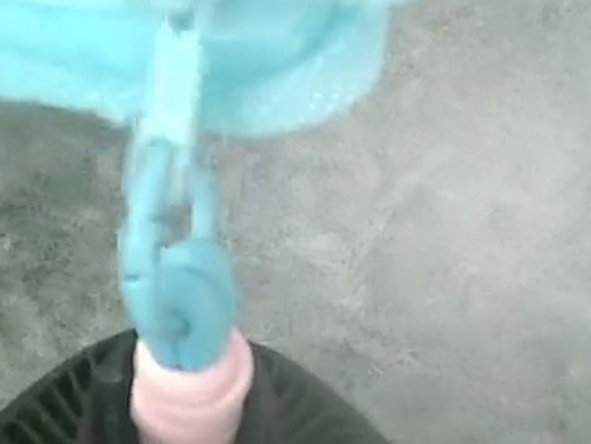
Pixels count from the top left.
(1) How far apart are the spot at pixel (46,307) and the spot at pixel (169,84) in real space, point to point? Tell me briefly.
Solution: Around 0.102 m, point to point.
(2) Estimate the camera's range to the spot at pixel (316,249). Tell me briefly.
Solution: Estimated at 0.186 m.
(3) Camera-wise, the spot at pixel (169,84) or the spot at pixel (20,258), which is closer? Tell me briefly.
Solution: The spot at pixel (169,84) is closer to the camera.
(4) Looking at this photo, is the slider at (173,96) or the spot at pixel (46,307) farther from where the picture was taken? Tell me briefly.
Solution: Probably the spot at pixel (46,307).
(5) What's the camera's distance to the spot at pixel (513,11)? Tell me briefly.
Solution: The depth is 0.198 m.
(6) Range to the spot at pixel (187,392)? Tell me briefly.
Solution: Looks like 0.108 m.
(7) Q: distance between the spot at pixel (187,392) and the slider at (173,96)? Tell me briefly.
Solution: approx 0.040 m
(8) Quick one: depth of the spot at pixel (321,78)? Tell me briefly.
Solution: About 0.112 m.
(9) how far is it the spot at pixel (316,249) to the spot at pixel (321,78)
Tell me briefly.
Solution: Estimated: 0.079 m.
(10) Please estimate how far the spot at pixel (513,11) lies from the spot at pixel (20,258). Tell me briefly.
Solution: I get 0.128 m.
